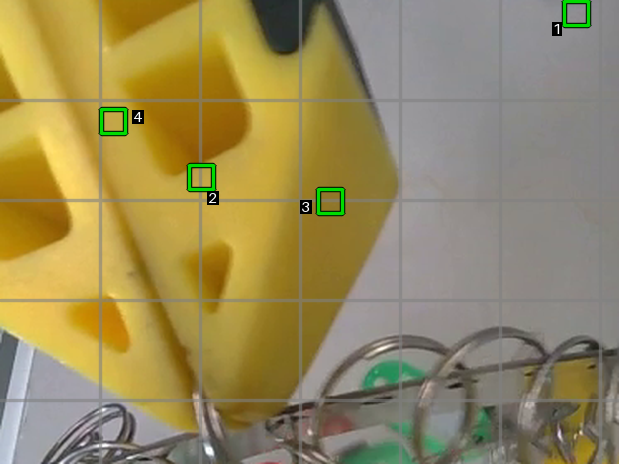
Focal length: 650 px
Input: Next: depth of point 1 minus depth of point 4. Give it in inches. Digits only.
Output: 8.6
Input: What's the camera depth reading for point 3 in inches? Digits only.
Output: 2.6
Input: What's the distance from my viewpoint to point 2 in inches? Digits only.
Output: 2.4
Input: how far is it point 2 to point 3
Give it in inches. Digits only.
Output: 0.5
